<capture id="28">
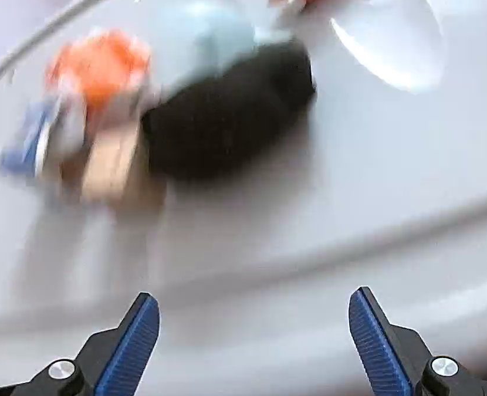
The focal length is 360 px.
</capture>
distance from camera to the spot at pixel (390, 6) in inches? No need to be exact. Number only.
8
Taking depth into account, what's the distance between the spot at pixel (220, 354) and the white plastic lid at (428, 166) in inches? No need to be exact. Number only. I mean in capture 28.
5
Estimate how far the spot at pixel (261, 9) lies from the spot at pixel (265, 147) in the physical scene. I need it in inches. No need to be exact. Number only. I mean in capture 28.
5
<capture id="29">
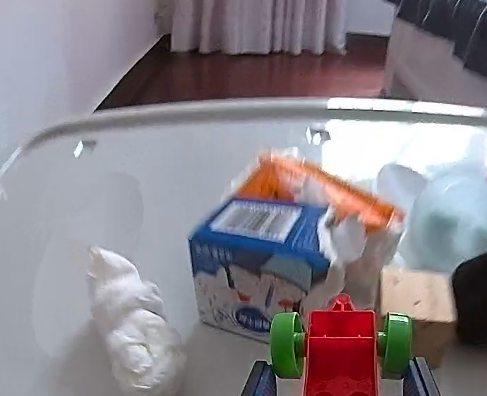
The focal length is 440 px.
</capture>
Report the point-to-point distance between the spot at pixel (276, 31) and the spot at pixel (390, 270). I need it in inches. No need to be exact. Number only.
75
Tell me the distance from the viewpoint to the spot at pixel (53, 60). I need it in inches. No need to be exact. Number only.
38
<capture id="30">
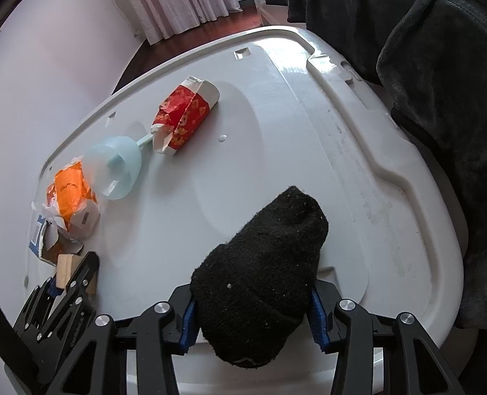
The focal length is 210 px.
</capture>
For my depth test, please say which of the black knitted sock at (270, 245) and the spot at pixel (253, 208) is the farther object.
spot at pixel (253, 208)
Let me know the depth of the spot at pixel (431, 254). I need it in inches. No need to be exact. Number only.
4
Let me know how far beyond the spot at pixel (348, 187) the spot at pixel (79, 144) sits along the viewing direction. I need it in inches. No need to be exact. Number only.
6
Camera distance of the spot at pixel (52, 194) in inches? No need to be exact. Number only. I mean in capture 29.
14
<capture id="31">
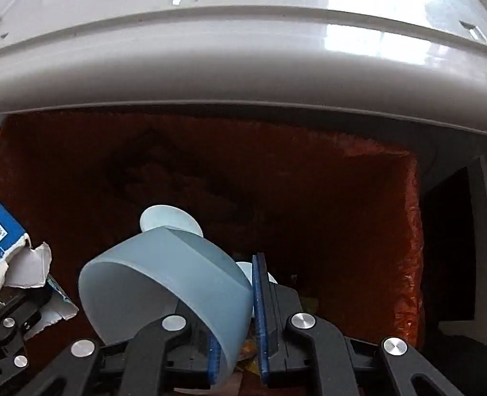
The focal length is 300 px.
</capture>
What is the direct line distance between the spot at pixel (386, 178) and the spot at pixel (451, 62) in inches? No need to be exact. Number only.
4
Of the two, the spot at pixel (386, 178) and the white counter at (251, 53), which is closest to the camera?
white counter at (251, 53)
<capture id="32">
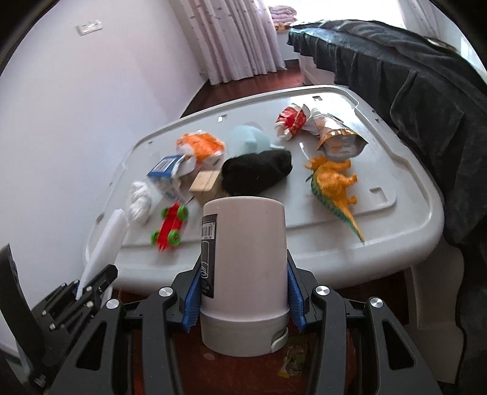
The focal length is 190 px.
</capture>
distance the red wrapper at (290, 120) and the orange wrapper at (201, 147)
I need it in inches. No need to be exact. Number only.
6
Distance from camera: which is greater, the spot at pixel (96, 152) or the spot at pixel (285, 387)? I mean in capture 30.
spot at pixel (96, 152)
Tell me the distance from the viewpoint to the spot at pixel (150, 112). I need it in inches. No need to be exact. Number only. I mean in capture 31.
8
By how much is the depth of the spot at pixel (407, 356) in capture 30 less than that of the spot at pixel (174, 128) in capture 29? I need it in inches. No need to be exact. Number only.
16
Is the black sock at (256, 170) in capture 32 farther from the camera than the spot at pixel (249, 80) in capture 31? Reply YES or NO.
YES
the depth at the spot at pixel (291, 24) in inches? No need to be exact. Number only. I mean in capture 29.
75
